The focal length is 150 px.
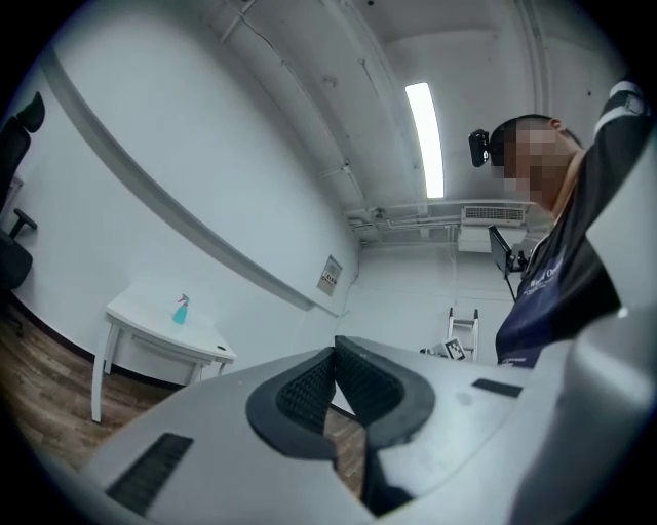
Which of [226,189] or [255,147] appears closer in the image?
[226,189]

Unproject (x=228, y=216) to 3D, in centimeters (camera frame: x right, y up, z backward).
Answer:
(-87.7, 37.8, -115.0)

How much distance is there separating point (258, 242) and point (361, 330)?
2.015 metres

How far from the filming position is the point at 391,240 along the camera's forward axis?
9.958 feet

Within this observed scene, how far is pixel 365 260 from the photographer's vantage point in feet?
10.366

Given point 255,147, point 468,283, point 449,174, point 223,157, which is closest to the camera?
point 223,157

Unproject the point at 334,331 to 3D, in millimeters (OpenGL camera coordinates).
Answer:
(44, -1244, -2580)

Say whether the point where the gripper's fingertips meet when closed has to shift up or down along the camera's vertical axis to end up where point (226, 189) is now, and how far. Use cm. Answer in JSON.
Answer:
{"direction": "up", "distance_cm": 67.1}

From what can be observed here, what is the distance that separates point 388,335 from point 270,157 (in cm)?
281.0

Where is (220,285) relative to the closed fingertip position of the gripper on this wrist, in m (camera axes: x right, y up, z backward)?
(-1.041, -0.174, -1.139)

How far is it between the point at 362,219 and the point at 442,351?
2637 mm

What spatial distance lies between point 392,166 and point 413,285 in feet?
6.201

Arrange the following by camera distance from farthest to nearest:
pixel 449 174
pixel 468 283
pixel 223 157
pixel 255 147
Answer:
pixel 468 283 → pixel 449 174 → pixel 255 147 → pixel 223 157

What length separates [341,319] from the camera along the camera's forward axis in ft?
8.636

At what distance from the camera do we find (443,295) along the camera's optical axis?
2.071 meters

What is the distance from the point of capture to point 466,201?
151.6 centimetres

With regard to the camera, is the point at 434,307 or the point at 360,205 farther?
the point at 360,205

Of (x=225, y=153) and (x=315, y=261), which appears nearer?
(x=225, y=153)

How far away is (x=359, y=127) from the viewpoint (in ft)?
5.216

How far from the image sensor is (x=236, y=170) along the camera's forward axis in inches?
45.48

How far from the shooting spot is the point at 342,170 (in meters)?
1.897

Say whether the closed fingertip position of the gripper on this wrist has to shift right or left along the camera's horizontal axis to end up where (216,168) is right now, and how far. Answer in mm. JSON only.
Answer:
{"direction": "left", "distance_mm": 972}

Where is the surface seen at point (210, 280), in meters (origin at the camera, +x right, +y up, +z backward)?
(-1.080, -0.173, -1.179)

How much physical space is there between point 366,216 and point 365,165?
0.865 m

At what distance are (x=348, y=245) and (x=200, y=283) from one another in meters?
2.331

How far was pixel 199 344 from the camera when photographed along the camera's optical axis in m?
0.694

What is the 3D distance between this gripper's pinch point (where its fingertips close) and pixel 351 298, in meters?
2.793
